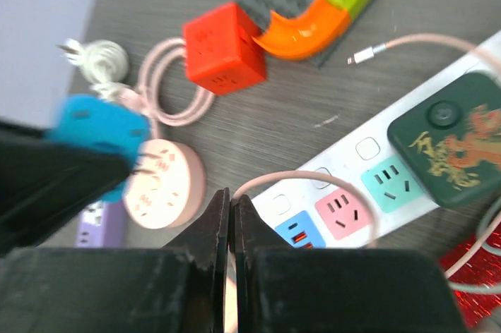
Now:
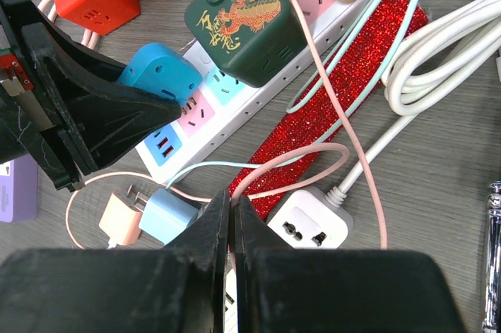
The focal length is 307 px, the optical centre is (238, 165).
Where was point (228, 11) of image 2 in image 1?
[462, 139]
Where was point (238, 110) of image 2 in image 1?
[405, 221]
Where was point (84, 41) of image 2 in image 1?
[197, 98]
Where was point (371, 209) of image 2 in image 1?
out of view
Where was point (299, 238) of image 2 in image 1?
out of view
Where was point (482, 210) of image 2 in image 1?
out of view
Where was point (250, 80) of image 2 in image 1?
[451, 205]
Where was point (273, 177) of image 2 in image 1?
hidden
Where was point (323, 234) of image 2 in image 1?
out of view
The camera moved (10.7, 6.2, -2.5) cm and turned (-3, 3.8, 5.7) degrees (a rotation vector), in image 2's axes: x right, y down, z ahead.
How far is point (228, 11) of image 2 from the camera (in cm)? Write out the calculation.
In image 1: (462, 139)
Lens distortion: small
With the camera's turn undone = (462, 139) rotated by (3, -3.8, -5.7) degrees = (429, 104)
Shift in x = 429 - 228 = 201 px
Pixels from centre = 429 - 238 = 191 px
Depth = (focal length × move right - pixels from centre × move ahead) / shift = (307 × 10.7 - 191 × (-2.5)) / 201 = (3284.9 - (-477.5)) / 201 = 3762.4 / 201 = 18.7 cm
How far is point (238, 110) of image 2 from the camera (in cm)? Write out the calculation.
In image 1: (405, 221)
Lens distortion: small
With the camera's turn undone = (405, 221) rotated by (3, -3.8, -5.7) degrees = (382, 188)
Shift in x = 382 - 238 = 144 px
Pixels from centre = 382 - 238 = 144 px
Depth = (focal length × move right - pixels from centre × move ahead) / shift = (307 × 10.7 - 144 × (-2.5)) / 144 = (3284.9 - (-360)) / 144 = 3644.9 / 144 = 25.3 cm
